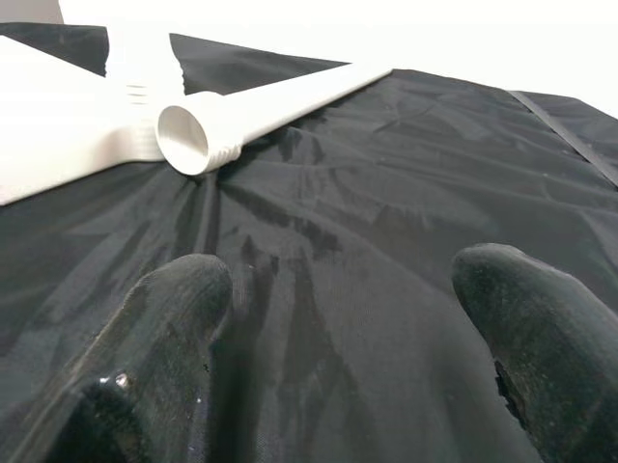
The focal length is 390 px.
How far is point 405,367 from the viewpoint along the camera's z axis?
16.4cm

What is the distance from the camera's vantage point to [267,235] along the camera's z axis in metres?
0.229

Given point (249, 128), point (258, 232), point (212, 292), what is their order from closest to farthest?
point (212, 292) → point (258, 232) → point (249, 128)

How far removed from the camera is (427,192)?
0.282m

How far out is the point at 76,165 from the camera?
0.257 m

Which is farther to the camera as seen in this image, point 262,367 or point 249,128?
point 249,128

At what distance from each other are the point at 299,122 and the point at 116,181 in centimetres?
17.7

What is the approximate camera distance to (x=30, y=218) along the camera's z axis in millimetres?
228

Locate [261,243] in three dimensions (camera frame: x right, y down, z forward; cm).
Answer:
(-2.9, 1.0, 22.3)

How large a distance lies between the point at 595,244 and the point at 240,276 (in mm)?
222

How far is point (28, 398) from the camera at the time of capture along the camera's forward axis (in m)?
0.138

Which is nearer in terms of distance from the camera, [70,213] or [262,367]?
[262,367]

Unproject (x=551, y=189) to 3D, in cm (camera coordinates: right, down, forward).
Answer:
(18.7, -2.9, 30.0)

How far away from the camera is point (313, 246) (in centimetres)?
22.4

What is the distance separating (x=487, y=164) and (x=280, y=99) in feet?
0.604

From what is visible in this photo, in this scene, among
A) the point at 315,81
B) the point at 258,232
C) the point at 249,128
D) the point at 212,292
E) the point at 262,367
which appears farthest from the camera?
the point at 315,81

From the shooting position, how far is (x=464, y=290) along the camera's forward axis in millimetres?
95

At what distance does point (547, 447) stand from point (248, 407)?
0.105 m

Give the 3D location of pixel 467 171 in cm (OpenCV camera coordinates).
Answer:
(12.6, -4.5, 31.3)

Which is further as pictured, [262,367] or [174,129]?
[174,129]

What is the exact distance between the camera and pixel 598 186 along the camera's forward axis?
1.023ft

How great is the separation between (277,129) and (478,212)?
7.33 inches

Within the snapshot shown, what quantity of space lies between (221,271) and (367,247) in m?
0.146
